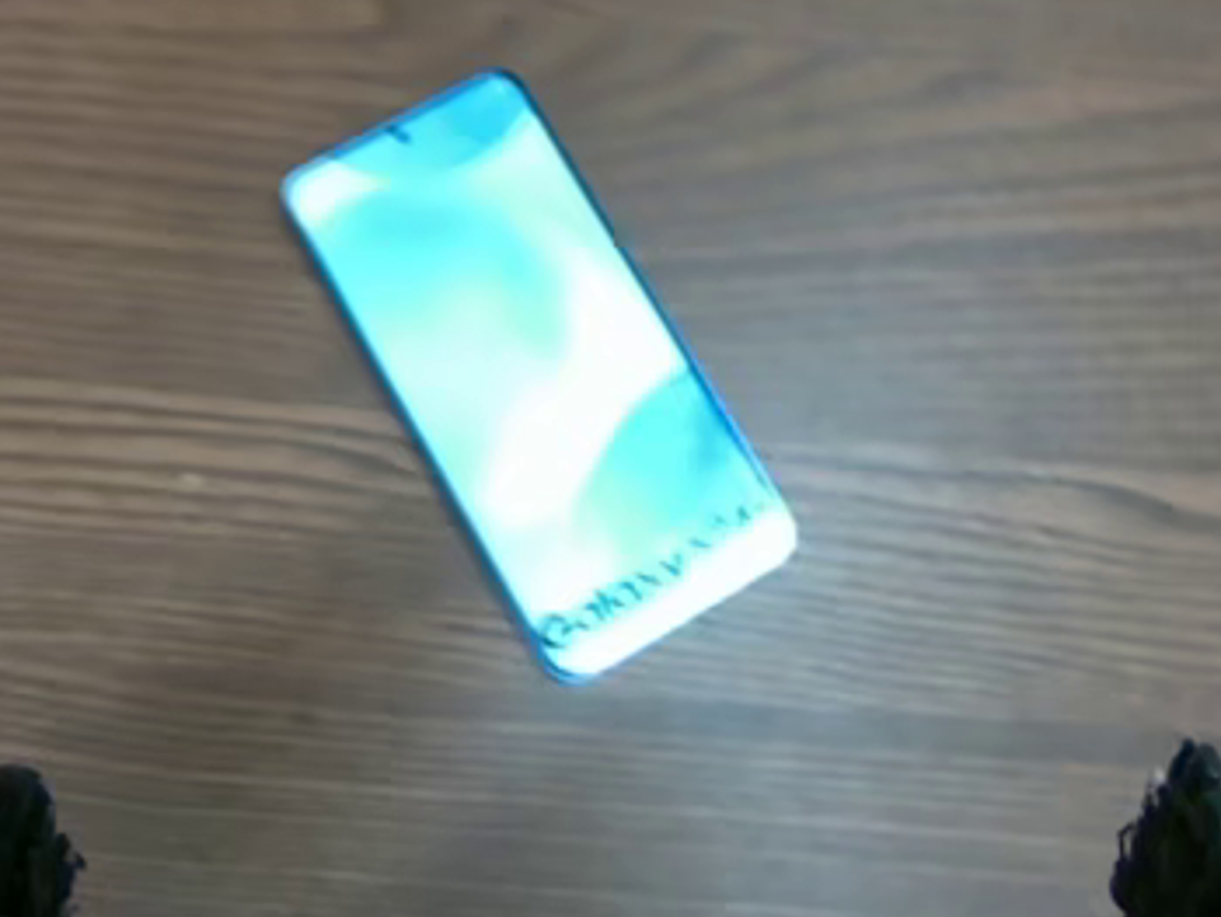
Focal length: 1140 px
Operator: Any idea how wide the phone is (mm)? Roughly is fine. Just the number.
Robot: 73
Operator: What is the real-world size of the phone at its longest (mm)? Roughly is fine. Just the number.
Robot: 157
